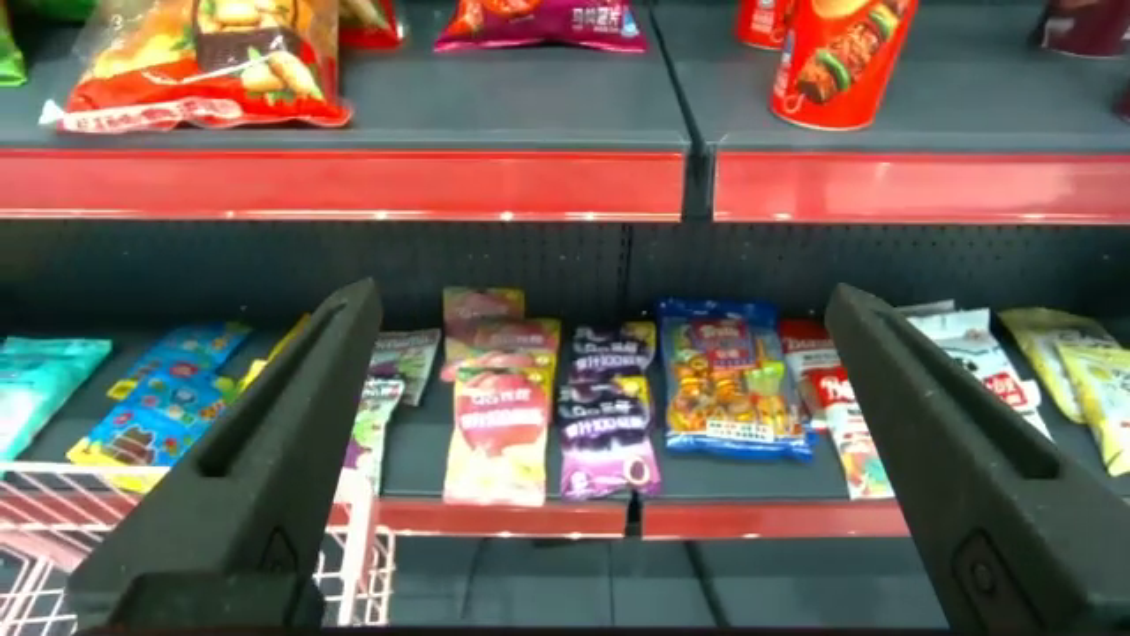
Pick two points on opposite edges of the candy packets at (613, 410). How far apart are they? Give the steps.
Real size ≈ 11.3 cm
Opposite edges: (556, 412), (651, 409)
Size in pixels = √((651 - 556)² + (412 - 409)²) = 95 px
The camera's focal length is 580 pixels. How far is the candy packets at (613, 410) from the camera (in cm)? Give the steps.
Depth = focal length × real size / size in pixels = 580 × 11.3 / 95 = 69.0 cm
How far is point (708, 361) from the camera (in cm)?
71.6
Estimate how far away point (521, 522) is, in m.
0.636
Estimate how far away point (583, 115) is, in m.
0.370
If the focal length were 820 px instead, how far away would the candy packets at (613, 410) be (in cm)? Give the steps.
Depth = focal length × real size / size in pixels = 820 × 11.3 / 95 = 97.5 cm
